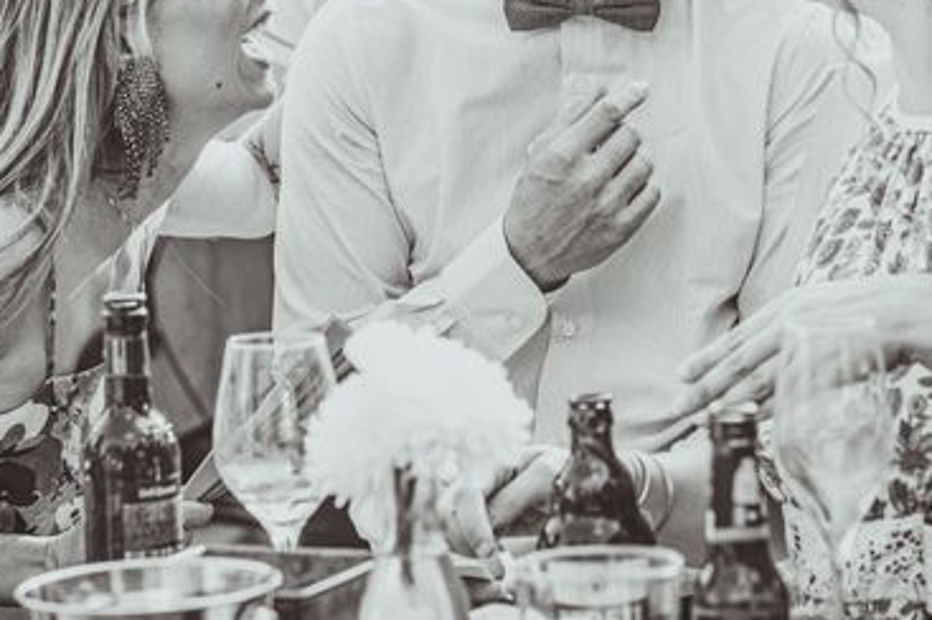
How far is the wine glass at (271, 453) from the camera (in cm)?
206.8
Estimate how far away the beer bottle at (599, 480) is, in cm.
203.3
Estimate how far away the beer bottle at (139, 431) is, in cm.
210.2
